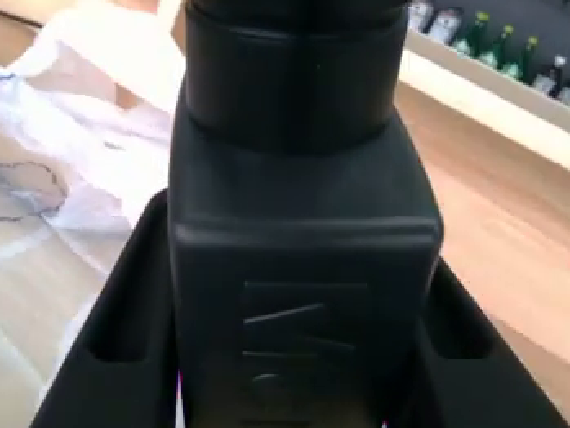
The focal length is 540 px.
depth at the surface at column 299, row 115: 7 centimetres
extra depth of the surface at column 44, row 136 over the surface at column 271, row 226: 28 centimetres
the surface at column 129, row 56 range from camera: 31 centimetres
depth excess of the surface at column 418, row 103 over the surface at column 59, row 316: 18 centimetres
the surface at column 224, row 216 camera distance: 7 centimetres
